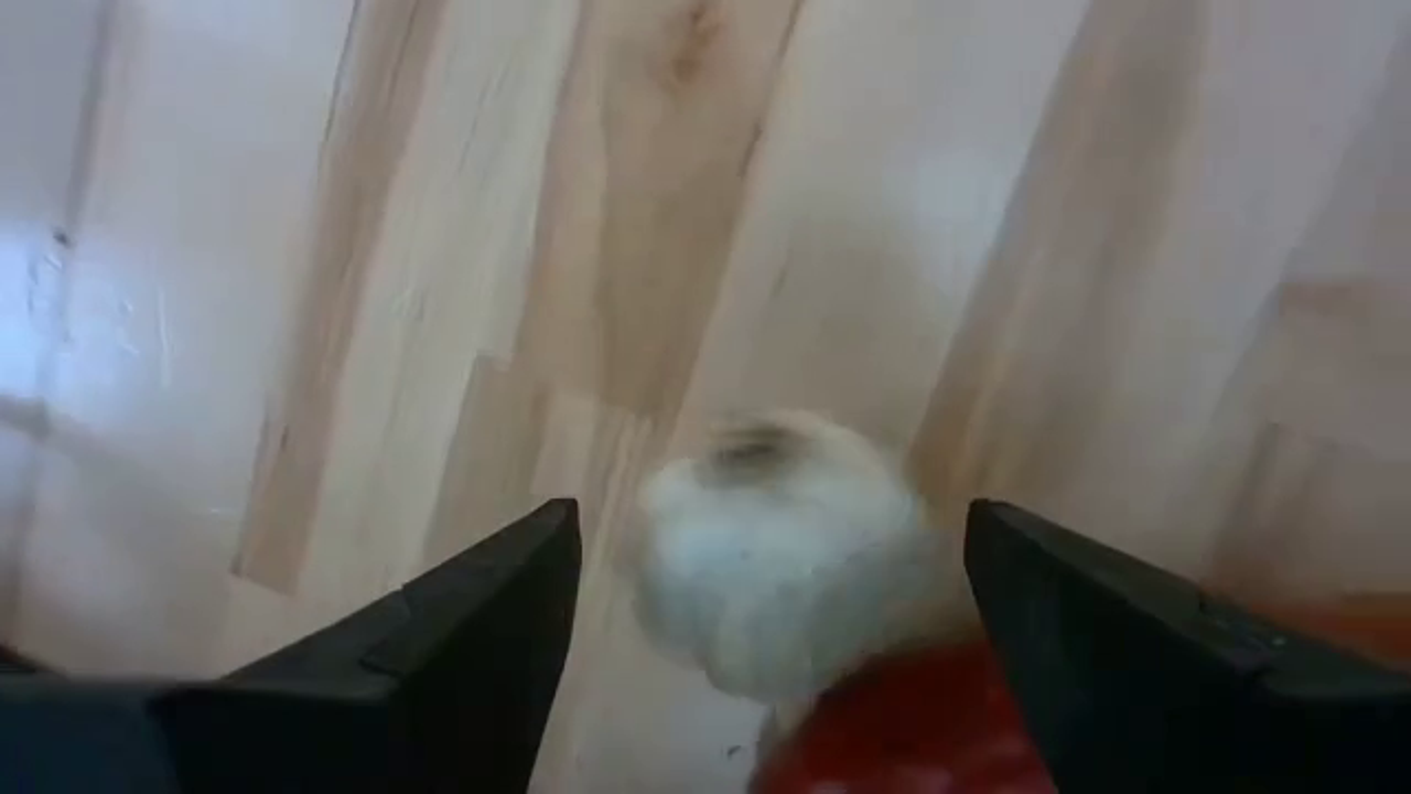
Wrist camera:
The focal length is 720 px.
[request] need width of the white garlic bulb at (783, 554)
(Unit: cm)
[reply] 6.0cm.
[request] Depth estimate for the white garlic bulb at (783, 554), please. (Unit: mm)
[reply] 128mm.
